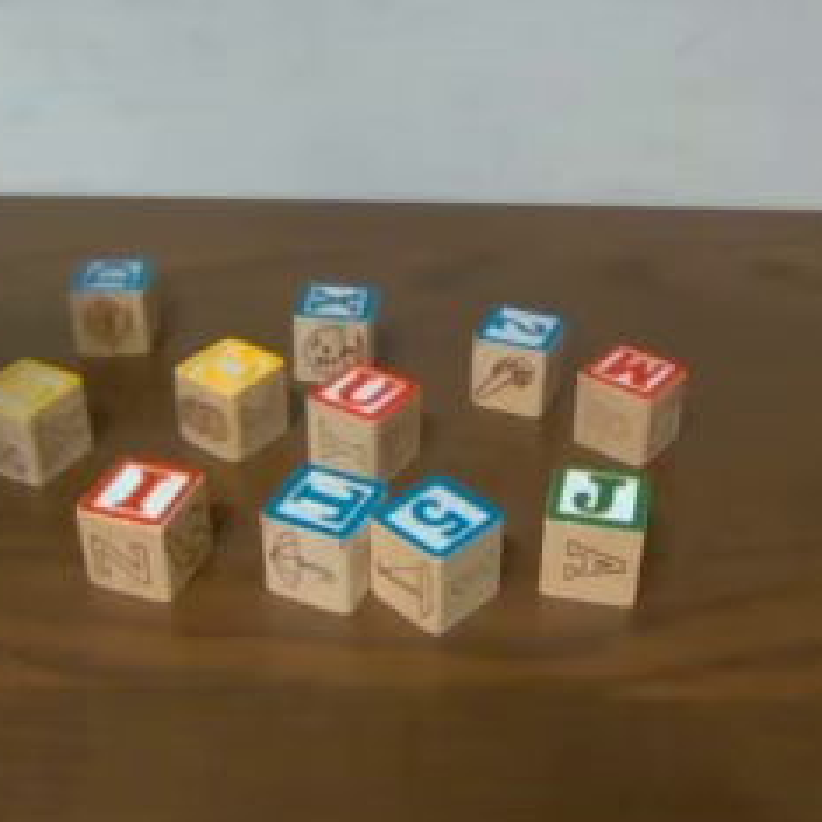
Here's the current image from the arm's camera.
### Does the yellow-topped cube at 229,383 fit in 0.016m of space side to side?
no

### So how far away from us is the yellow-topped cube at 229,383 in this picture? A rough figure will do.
0.40m

